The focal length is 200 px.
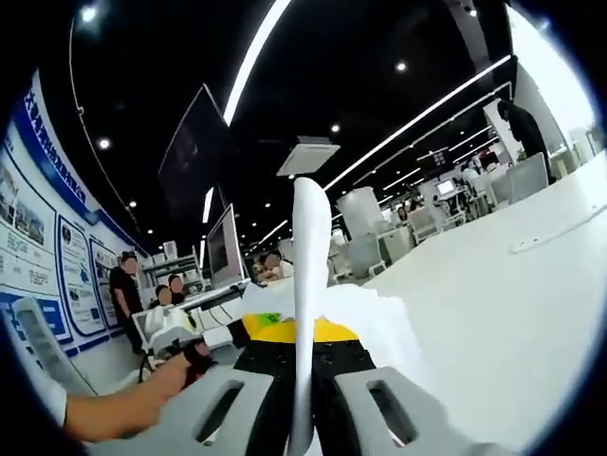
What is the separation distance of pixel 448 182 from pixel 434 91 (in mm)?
2044

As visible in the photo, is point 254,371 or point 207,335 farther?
point 207,335

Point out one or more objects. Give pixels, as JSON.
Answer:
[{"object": "white table", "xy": [503, 304]}]

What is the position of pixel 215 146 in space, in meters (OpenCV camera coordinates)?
(-0.299, -0.284, 0.588)

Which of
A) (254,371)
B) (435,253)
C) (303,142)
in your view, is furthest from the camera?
(303,142)

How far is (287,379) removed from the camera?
7.0 centimetres

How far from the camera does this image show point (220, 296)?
511 mm

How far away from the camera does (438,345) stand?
154 millimetres

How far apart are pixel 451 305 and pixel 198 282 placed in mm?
4729

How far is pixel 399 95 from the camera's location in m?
2.652

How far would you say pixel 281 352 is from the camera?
0.079 metres

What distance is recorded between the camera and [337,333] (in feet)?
0.307

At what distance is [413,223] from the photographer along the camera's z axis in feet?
10.301

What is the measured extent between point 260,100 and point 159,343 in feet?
9.227

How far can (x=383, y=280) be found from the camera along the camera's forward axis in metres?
0.548

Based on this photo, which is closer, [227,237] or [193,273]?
[227,237]

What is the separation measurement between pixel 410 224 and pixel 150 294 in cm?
546.2

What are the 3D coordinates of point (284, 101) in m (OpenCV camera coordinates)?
(-0.279, -1.814, 2.369)
